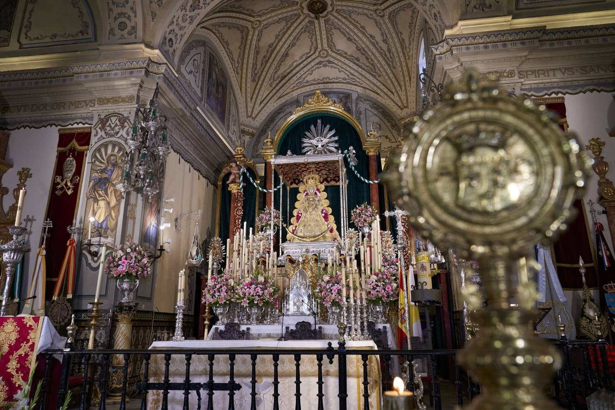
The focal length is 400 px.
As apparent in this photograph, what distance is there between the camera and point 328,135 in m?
10.2

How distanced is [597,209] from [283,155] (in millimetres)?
6549

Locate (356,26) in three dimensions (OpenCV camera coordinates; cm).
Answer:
(144, -521, 1180)

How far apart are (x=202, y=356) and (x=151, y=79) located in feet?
18.5

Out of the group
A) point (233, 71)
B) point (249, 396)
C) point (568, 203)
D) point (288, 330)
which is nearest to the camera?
point (568, 203)

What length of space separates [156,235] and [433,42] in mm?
7357

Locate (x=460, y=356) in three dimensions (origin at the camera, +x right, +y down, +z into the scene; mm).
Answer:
(396, 393, 1044)

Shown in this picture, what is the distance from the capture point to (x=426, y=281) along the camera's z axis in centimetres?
628

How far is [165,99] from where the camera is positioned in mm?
8102

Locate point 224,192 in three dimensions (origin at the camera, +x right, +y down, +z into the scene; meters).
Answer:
(-2.20, -0.32, 10.70)

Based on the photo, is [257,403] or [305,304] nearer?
[257,403]

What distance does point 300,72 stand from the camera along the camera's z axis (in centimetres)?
1305

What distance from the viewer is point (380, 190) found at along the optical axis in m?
9.77

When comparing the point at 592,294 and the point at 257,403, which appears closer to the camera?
the point at 257,403

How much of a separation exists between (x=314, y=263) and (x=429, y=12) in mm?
5510

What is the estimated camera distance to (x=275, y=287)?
237 inches

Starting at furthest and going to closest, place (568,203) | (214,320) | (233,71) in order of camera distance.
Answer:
(233,71) → (214,320) → (568,203)

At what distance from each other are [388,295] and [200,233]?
5.47m

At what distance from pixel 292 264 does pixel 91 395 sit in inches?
161

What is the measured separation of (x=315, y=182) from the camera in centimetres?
985

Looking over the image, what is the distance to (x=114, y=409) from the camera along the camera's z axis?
505cm

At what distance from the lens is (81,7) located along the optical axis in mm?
8047

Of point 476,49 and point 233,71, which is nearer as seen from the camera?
point 476,49
